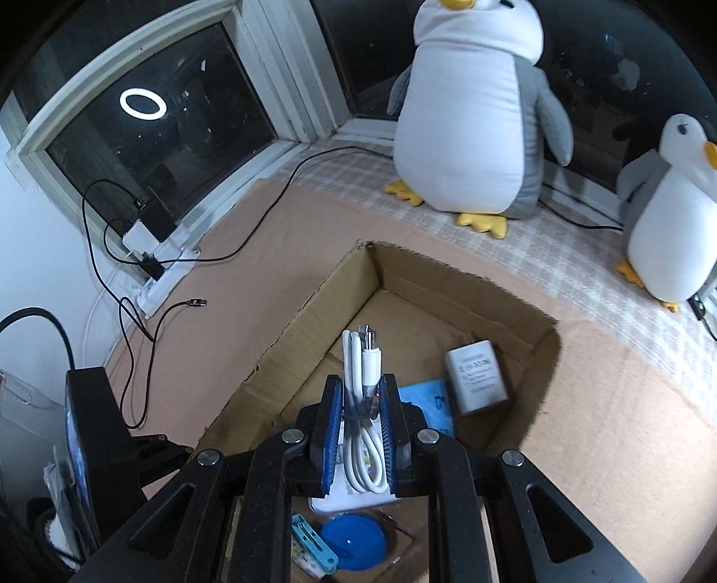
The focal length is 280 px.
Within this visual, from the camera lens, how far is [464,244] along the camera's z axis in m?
0.273

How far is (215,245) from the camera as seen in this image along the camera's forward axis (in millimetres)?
386

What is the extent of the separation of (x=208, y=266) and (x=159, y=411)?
0.218 m

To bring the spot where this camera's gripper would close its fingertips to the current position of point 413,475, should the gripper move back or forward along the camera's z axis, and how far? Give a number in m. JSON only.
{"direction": "back", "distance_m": 0.062}

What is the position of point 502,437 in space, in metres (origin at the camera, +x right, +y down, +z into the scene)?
(0.096, 0.084, 0.154)

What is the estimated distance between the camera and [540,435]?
16.7cm

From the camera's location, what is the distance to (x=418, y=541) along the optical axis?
0.148m

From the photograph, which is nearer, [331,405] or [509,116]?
[331,405]

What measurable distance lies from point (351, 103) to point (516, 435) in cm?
56.8

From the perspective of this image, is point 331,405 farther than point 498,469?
Yes

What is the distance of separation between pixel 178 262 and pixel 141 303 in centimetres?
8.9

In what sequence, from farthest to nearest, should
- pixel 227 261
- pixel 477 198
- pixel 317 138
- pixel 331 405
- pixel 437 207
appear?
pixel 317 138 > pixel 227 261 > pixel 437 207 > pixel 477 198 > pixel 331 405

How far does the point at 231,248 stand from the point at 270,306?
0.469ft

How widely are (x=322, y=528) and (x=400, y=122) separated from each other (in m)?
0.391

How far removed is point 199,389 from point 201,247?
0.246 m

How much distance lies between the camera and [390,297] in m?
0.255

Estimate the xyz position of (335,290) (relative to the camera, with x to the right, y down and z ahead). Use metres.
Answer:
(-0.019, -0.017, 0.220)

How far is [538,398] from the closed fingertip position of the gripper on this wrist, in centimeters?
10.6

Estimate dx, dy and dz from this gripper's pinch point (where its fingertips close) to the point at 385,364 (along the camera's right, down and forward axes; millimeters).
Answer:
(20, 7, 95)

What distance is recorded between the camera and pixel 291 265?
316 mm

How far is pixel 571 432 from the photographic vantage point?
159mm

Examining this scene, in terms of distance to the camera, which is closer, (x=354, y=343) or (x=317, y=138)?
(x=354, y=343)

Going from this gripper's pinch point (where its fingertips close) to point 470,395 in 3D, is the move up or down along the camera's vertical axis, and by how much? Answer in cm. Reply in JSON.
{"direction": "down", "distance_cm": 2.1}

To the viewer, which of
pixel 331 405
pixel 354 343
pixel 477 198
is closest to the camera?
pixel 331 405

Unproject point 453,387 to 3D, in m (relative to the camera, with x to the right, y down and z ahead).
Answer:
(0.070, 0.056, 0.192)

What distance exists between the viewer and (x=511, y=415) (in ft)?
0.539

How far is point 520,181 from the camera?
0.222m
